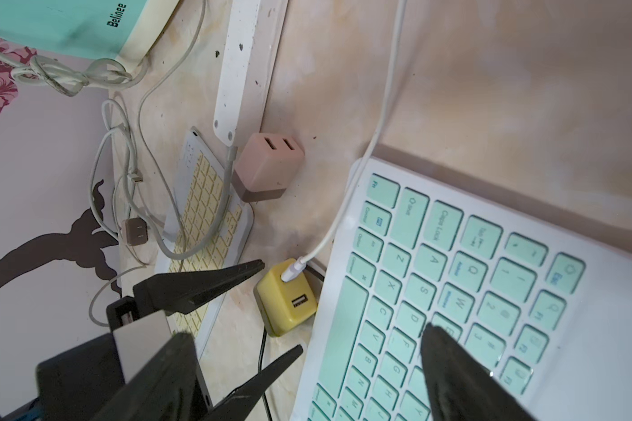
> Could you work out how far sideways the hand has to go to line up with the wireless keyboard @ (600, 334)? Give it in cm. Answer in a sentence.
With respect to the gripper tips, the lateral displacement of the wireless keyboard @ (600, 334) is 11.6 cm right.
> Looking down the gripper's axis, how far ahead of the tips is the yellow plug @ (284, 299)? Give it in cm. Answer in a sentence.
Ignoring sideways offset, the yellow plug @ (284, 299) is ahead of the fingertips along the gripper's pointing direction by 9.4 cm.
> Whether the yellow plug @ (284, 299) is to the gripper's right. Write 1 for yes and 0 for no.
0
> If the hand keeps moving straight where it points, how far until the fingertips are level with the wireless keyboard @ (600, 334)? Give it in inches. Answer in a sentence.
Moving straight along its axis, the tool tip reaches the level of the wireless keyboard @ (600, 334) after 0.7 in.
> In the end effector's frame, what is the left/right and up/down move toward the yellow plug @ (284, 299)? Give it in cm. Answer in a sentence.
To line the gripper up with the yellow plug @ (284, 299) in its own frame, it should move 1.6 cm left and 8.3 cm down.
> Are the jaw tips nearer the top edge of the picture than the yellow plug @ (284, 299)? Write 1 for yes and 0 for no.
0.
